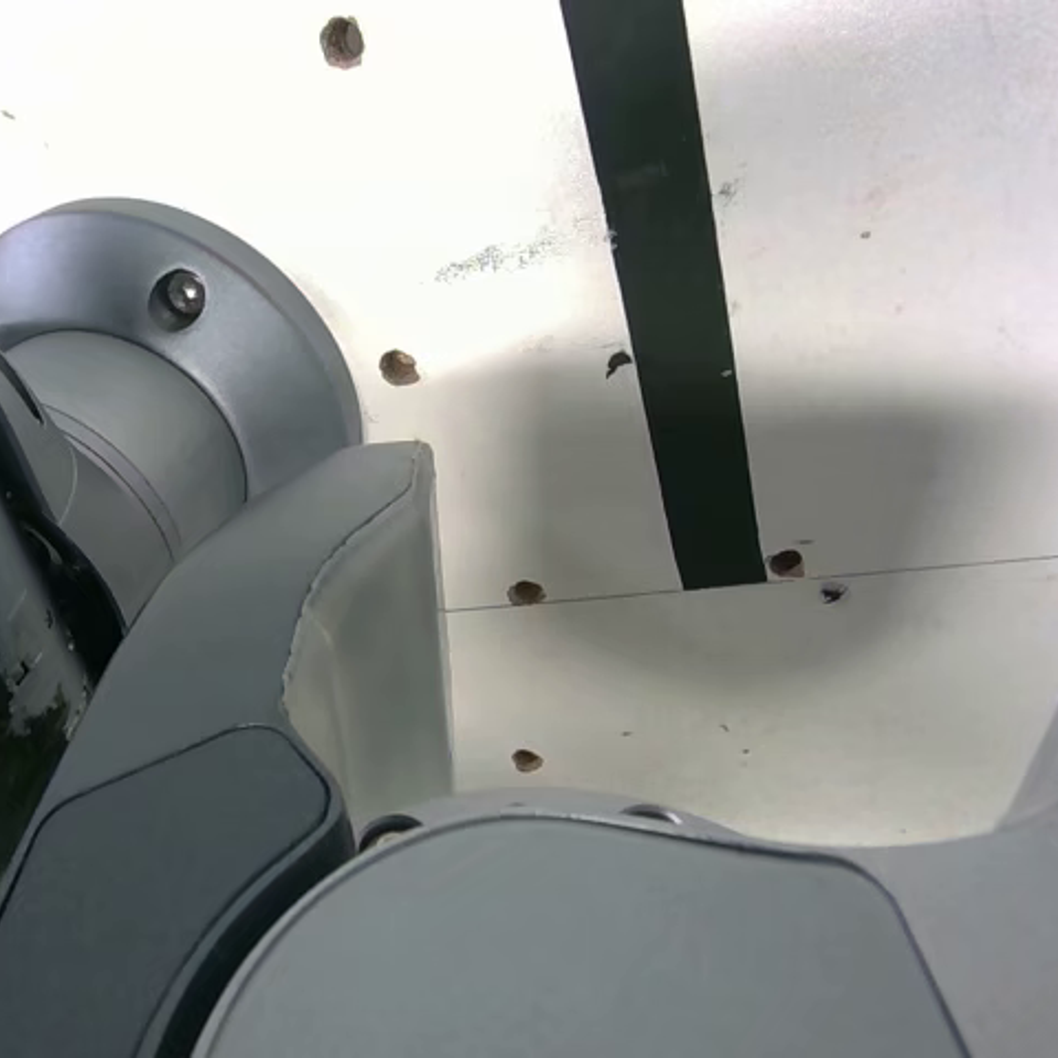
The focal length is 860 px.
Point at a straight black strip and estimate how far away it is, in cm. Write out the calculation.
Location: (666, 307)
Opposite edges: (623, 299), (722, 279)
Apparent span = √((722 − 623)² + (299 − 279)²) = 101 px
Physical span ≈ 2.0 cm
Distance = focal length × physical span / apparent span = 860 × 2.0 / 101 = 17.0 cm
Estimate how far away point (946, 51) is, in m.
0.142
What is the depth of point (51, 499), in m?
0.137
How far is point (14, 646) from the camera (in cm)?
12.9
